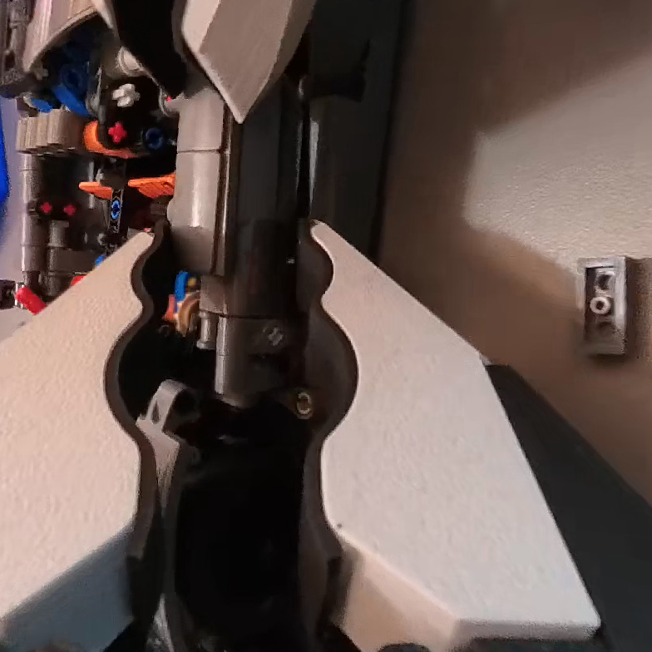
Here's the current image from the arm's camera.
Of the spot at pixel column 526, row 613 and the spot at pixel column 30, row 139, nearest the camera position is the spot at pixel column 526, row 613.
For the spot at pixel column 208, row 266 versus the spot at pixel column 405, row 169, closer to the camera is the spot at pixel column 208, row 266.
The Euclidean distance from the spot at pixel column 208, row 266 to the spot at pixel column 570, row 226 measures 67 mm.
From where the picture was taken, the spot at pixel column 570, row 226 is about 128 mm away.
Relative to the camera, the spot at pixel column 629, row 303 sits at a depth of 118 mm.
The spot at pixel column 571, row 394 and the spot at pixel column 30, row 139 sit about 136 mm from each other.
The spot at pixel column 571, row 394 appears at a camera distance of 127 mm.
